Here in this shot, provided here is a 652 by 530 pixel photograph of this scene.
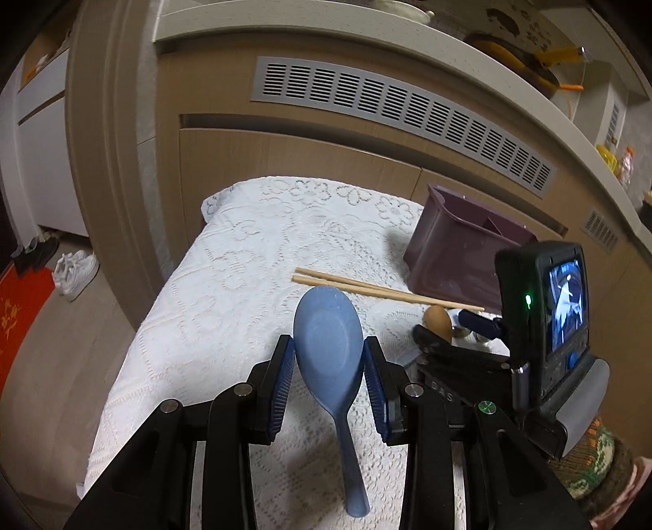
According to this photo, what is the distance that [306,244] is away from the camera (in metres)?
0.302

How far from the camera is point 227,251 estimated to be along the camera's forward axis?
26.4cm

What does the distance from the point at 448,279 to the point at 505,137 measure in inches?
12.20

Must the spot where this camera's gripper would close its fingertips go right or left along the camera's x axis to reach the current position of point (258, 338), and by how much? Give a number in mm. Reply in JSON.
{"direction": "left", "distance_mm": 56}

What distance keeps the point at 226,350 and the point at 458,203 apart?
295 mm

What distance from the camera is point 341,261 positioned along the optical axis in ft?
0.951

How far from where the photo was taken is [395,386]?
78 millimetres

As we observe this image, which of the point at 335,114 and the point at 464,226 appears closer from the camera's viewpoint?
the point at 464,226

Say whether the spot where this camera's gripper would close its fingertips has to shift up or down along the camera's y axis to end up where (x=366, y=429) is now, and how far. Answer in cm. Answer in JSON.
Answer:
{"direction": "down", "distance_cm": 7.9}

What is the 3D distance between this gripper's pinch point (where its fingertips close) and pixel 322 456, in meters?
0.089

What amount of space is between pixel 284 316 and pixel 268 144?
0.304 meters

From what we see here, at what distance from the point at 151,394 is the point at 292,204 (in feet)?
1.009

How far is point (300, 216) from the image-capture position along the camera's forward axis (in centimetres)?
34.4

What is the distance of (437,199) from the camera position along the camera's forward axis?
0.770 feet

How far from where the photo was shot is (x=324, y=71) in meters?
0.284

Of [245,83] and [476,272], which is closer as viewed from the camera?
[476,272]

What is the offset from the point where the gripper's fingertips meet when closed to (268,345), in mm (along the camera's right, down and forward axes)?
(-48, 22, 66)

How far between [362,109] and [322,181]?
0.141 m

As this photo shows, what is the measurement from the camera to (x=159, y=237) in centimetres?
47.3

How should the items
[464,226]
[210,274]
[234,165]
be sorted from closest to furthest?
[464,226], [210,274], [234,165]

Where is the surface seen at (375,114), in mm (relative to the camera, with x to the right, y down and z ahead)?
(75, -249, 326)

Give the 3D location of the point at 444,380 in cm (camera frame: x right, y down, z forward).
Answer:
(7.3, 6.5, 13.4)

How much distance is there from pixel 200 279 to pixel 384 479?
239 millimetres

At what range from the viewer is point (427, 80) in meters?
0.276

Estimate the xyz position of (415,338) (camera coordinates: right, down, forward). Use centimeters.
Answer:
(8.2, 5.9, 21.9)

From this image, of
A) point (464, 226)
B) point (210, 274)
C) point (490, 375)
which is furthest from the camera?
point (210, 274)

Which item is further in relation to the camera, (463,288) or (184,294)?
(463,288)
